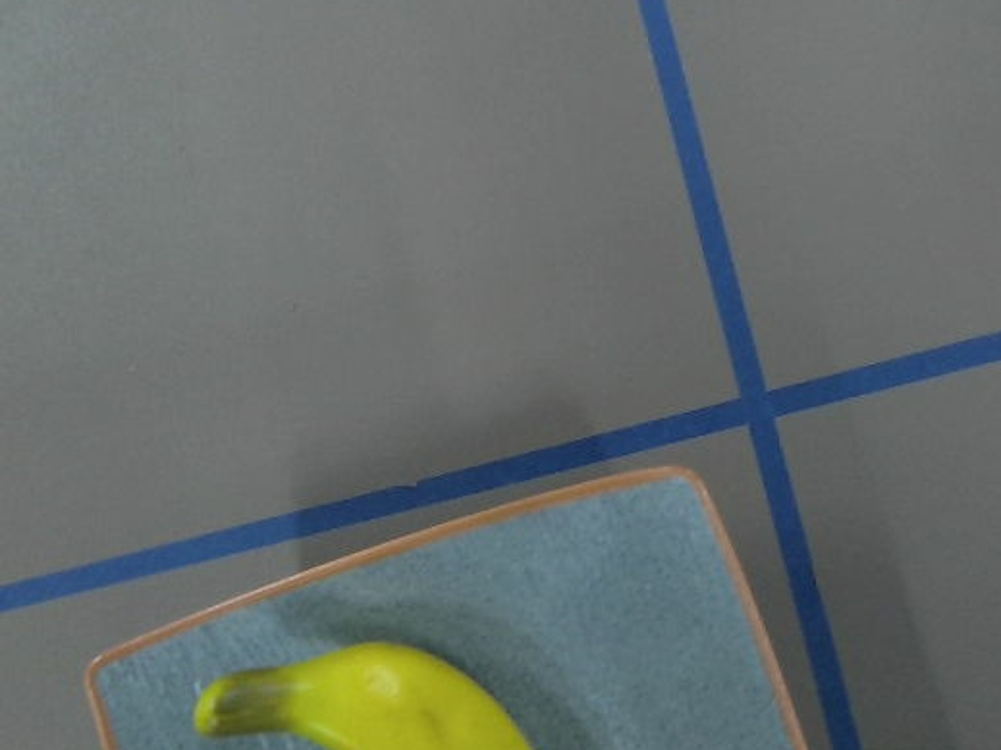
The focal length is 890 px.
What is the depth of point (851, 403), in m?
0.334
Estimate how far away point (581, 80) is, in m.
0.354
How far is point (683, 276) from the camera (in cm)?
34.4
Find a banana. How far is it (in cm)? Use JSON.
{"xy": [367, 700], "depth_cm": 27.2}
